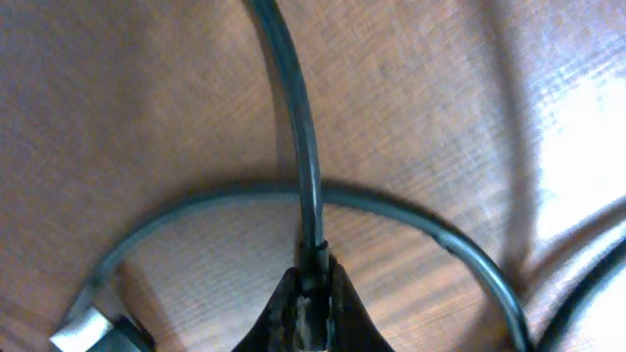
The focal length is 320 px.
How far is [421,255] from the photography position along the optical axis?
9.2 centimetres

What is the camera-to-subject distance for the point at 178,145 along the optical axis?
0.305ft

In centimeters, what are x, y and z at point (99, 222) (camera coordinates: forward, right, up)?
(10.7, -7.2, -1.6)

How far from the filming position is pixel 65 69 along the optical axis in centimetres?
9.2

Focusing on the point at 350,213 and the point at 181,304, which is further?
the point at 181,304

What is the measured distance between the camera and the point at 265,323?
2.56 inches

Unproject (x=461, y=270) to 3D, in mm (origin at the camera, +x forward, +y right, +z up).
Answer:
(91, 44, -28)

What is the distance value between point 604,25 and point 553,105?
1.8cm

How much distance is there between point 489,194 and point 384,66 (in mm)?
43

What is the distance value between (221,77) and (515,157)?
7.9 cm

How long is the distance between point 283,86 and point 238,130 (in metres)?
0.018

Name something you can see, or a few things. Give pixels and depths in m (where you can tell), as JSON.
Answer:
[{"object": "small silver plug", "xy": [84, 330], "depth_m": 0.103}, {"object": "curved cord", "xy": [196, 207]}, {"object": "held cord", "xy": [296, 116]}]

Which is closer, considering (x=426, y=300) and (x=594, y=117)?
(x=594, y=117)

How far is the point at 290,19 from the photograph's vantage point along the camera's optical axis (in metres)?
0.077

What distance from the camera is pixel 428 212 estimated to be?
87mm

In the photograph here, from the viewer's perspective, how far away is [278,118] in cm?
8.6

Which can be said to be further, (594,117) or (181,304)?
(181,304)

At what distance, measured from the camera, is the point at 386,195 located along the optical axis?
0.287 feet
